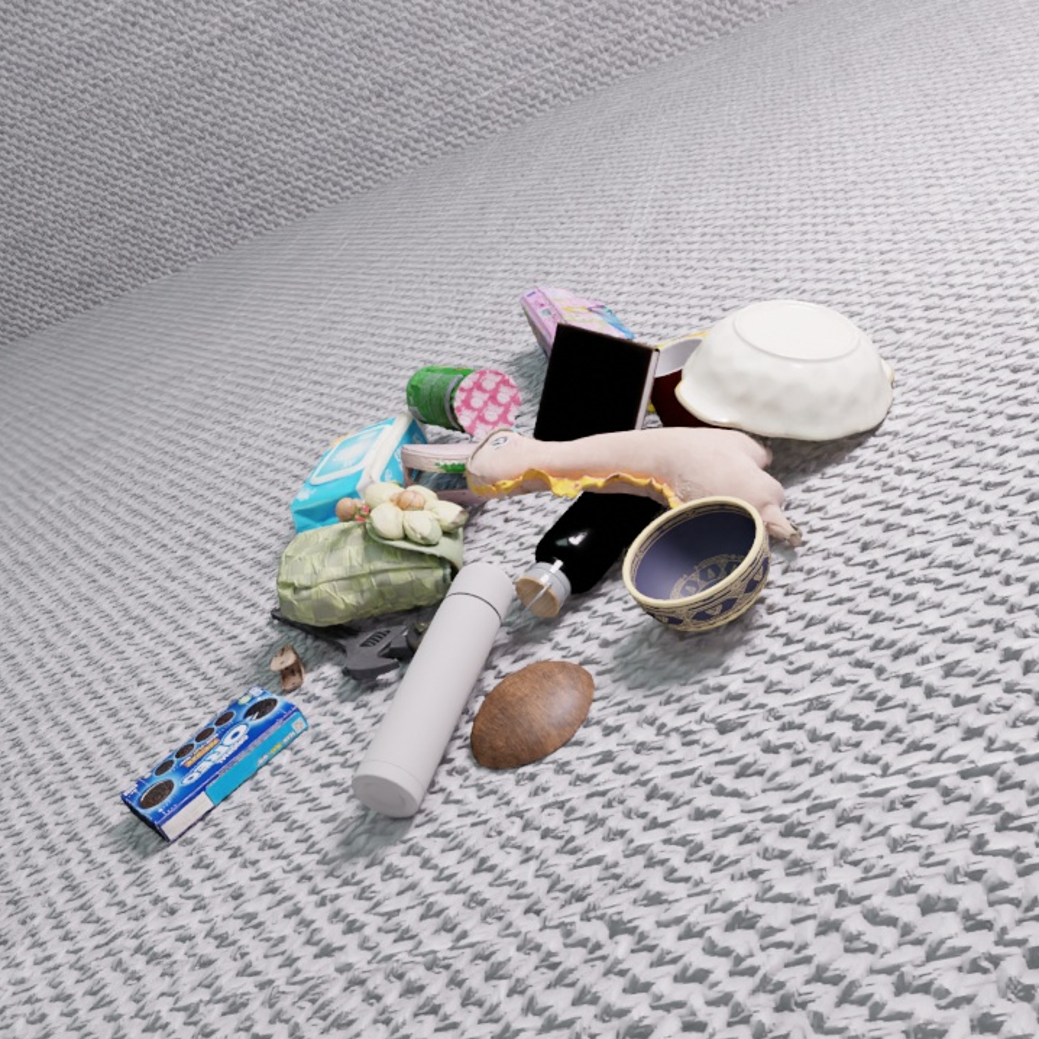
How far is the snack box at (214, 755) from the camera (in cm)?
113.2
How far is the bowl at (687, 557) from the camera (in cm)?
100.4
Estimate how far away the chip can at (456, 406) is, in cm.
143.9
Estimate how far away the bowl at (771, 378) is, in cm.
117.6
